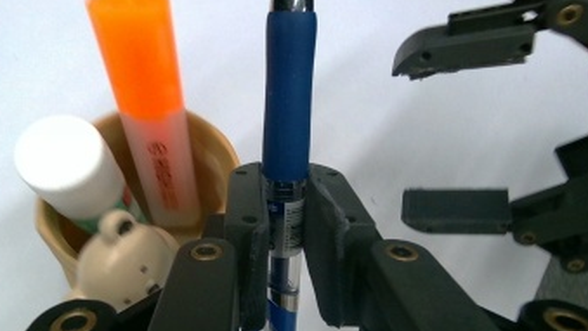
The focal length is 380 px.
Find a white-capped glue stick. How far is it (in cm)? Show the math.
Position in the image: (65, 162)
Edges: (39, 196), (107, 146)
Apparent size = √((107 - 39)² + (196 - 146)²) = 84 px
Physical size ≈ 2.5 cm
Depth = focal length × physical size / apparent size = 380 × 2.5 / 84 = 11.3 cm
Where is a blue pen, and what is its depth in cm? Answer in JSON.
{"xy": [288, 115], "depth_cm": 9.4}
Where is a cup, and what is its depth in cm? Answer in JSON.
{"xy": [215, 148], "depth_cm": 15.9}
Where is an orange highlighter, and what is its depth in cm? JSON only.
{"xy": [143, 96], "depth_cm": 12.8}
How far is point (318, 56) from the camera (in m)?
0.284
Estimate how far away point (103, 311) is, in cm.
6.3
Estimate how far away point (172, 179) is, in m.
0.168
